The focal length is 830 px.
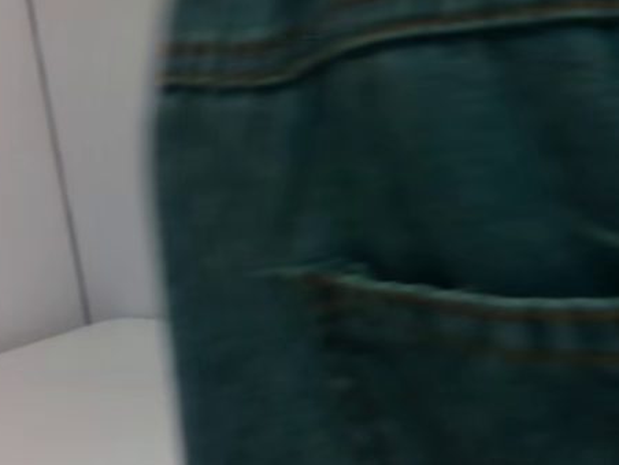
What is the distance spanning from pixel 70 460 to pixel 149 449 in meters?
0.057

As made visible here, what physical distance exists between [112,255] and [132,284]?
4.4 centimetres

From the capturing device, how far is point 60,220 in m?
1.084

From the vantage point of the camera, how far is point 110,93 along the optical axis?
39.36 inches

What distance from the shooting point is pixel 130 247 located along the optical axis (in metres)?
1.044

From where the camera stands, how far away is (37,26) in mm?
1037

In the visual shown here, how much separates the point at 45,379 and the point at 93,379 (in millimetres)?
63

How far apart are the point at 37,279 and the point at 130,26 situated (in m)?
0.339

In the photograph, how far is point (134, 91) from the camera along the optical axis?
980 mm

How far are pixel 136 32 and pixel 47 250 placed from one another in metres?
0.305

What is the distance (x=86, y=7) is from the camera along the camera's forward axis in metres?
0.986

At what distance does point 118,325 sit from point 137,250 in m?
0.097

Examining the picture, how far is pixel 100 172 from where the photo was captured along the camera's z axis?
1038 millimetres

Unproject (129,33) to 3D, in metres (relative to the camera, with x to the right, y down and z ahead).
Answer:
(-0.204, -0.225, 0.964)

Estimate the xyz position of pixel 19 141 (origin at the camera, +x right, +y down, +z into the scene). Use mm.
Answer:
(-352, -110, 1033)

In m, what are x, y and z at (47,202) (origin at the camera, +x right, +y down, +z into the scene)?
(-0.331, -0.038, 1.067)

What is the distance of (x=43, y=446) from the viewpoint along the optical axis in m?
0.637

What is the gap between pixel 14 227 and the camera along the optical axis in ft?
3.388
